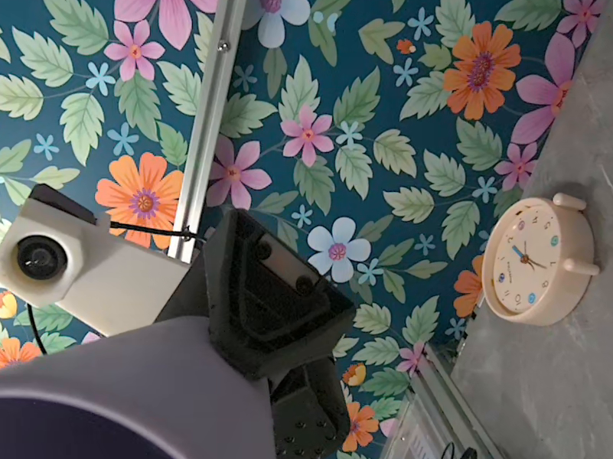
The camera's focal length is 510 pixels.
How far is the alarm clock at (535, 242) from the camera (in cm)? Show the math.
Physical span ≈ 12.9 cm
Edge pixels: (529, 198), (547, 323)
Apparent span = √((547 − 529)² + (323 − 198)²) = 126 px
Depth = focal length × physical span ÷ apparent span = 510 × 12.9 ÷ 126 = 52.2 cm
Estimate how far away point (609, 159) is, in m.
0.500
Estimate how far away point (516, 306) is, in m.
0.545
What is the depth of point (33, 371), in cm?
8.4
